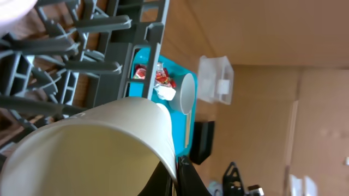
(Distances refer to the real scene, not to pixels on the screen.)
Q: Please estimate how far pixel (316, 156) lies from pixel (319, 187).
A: 6.2 inches
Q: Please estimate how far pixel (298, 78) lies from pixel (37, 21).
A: 48.0 inches
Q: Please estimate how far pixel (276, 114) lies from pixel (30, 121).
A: 46.3 inches
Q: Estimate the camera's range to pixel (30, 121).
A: 7.4 inches
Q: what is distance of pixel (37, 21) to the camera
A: 7.3 inches
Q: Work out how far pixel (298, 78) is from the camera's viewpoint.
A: 40.8 inches
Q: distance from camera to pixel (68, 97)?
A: 8.5 inches
